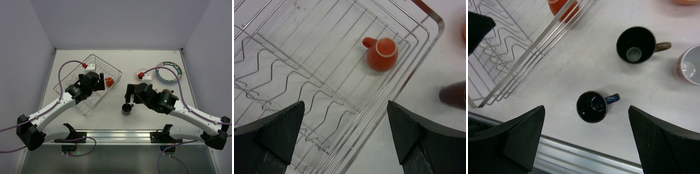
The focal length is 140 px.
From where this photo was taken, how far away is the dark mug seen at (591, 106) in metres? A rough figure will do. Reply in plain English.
It's 0.34 m away.
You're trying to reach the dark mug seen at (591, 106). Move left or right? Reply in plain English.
Should be right.
